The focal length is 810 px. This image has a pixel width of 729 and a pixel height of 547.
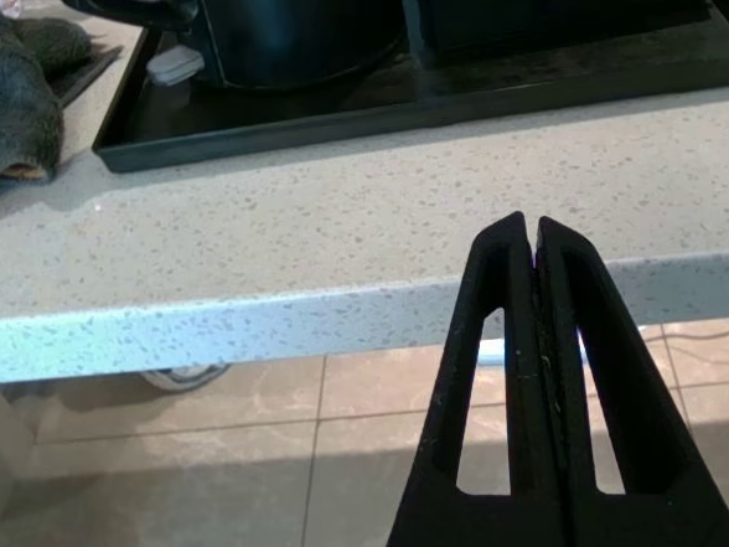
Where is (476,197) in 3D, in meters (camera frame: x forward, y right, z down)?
(0.371, 0.053, -0.035)

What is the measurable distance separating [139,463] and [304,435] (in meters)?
0.292

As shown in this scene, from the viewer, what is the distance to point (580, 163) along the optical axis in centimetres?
37.5

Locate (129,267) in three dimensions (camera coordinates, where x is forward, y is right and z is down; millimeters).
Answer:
(384, -106, -3)

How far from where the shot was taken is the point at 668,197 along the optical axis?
1.135ft

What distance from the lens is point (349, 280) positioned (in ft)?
1.141

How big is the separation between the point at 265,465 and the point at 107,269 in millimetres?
1022

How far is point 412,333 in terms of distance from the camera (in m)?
0.355

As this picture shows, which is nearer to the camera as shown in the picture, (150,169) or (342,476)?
(150,169)

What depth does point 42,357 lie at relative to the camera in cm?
38.7

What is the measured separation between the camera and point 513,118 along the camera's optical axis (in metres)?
0.412

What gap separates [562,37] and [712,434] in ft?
2.971

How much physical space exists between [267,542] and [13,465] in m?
0.517

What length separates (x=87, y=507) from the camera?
4.548 ft

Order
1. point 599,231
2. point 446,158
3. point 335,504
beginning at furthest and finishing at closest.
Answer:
point 335,504 > point 446,158 > point 599,231

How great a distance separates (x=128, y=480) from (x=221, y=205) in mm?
1120

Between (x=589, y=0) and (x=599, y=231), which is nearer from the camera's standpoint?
(x=599, y=231)

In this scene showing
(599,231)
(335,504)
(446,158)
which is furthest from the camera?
(335,504)

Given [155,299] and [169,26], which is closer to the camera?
[155,299]

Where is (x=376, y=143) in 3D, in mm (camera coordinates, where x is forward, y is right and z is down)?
(421, 7, -68)

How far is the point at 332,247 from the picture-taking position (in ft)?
1.202

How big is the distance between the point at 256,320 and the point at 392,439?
40.10 inches

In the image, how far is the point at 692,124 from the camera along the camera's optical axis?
0.377 meters
